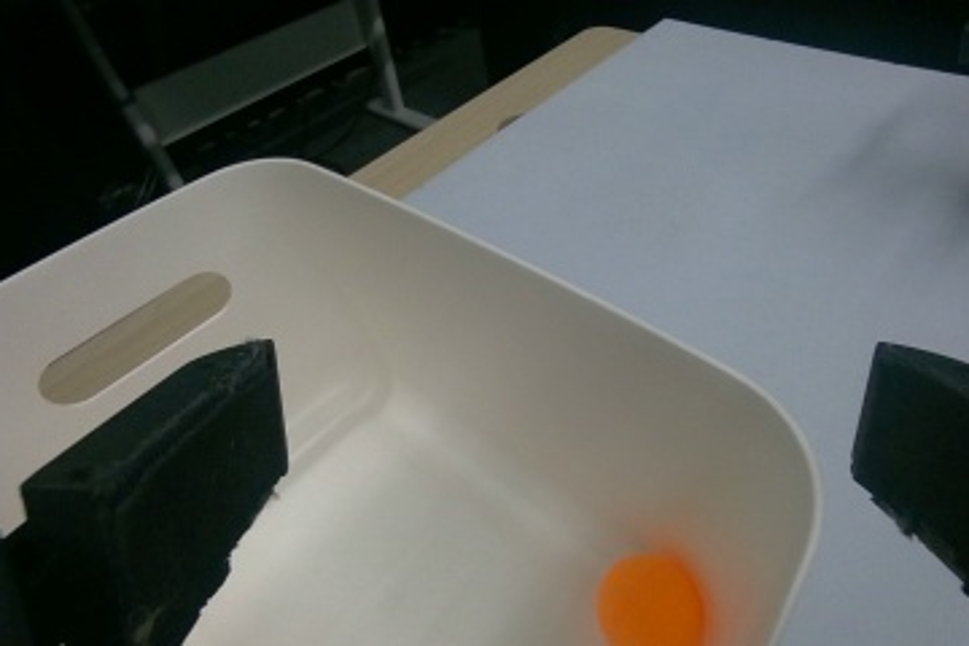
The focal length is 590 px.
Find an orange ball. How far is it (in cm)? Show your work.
Location: (652, 598)
Opposite edges: (598, 600), (703, 600)
Apparent size = 703 - 598 = 105 px
True size ≈ 4.1 cm
Depth = focal length × true size / apparent size = 590 × 4.1 / 105 = 23.0 cm
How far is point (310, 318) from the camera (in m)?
0.32
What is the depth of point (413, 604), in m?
0.27
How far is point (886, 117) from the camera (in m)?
0.52
